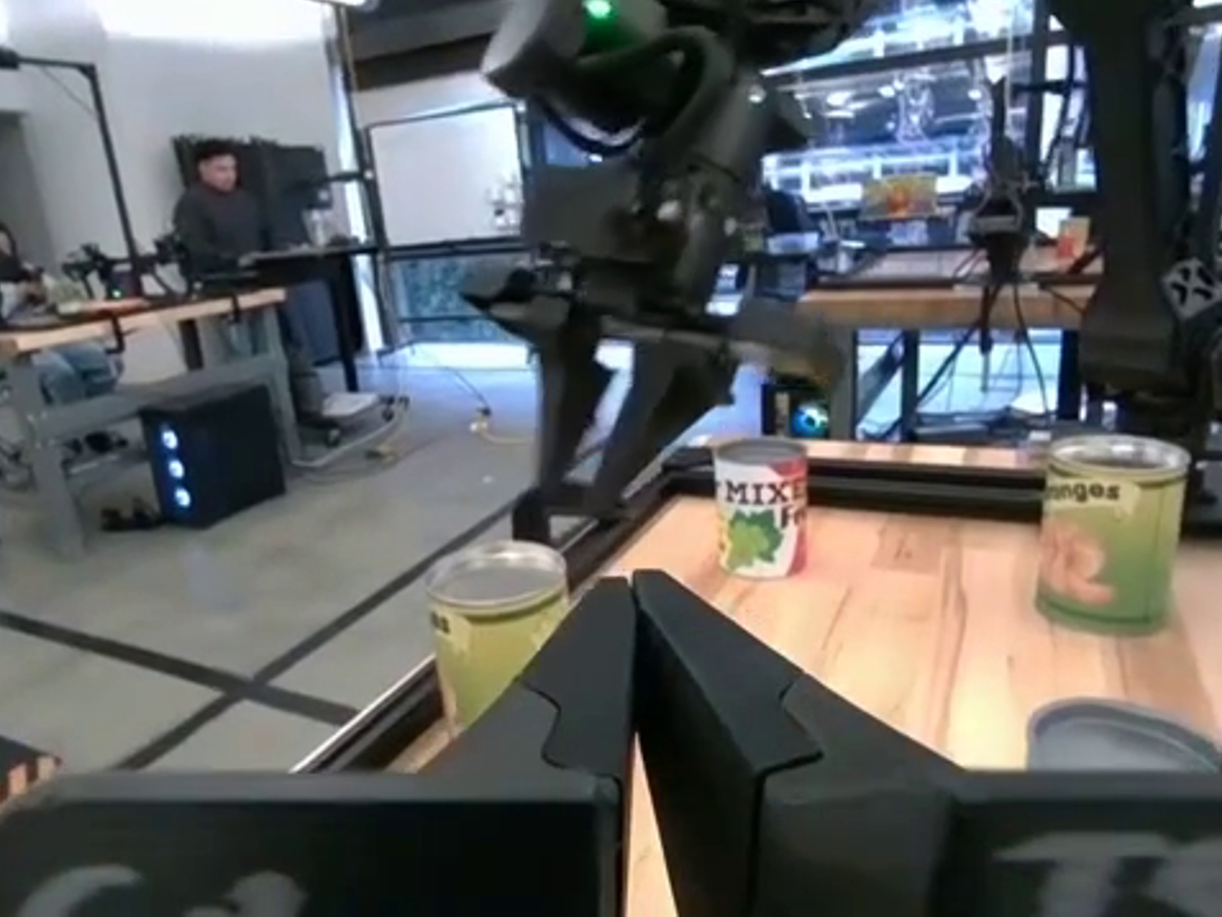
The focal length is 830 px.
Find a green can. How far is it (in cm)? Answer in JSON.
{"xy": [1113, 508], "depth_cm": 45.0}
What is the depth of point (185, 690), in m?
2.181
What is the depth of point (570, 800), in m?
0.035
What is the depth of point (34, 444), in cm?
316.1
